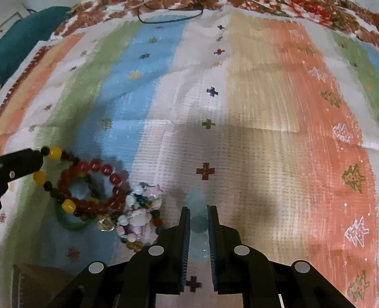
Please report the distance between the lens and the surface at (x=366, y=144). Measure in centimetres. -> 19.8
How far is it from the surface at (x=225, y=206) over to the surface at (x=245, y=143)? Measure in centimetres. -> 7.6
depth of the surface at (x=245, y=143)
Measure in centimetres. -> 21.5
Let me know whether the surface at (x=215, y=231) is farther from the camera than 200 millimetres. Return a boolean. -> False
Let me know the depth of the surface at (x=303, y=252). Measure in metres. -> 0.151
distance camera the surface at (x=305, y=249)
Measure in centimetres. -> 15.2
